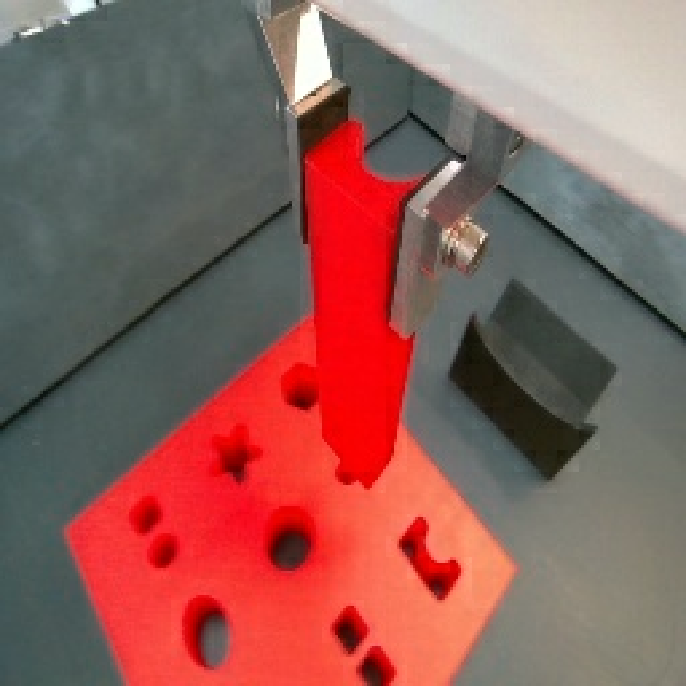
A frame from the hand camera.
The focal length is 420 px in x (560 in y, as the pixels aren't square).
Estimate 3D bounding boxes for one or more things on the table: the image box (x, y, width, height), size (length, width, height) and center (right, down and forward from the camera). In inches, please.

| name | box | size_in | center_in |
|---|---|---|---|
| black curved block | [450, 281, 166, 196] | [4.5, 4.2, 2.5] | [7.2, 0.6, 15.7] |

